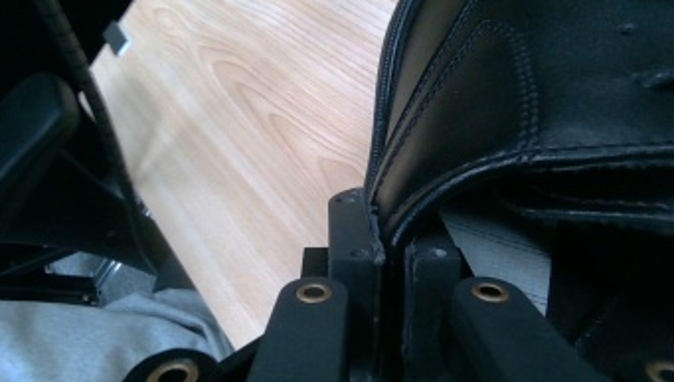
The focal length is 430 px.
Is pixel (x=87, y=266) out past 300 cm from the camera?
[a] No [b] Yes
a
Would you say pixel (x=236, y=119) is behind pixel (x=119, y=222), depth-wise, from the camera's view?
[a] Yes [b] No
b
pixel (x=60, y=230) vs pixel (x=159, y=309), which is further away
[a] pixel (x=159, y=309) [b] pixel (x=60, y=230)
b
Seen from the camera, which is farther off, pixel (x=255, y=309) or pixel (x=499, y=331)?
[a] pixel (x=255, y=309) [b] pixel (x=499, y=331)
a
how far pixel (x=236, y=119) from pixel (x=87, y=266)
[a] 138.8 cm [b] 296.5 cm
a
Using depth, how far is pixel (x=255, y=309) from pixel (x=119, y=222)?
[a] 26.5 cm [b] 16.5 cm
a
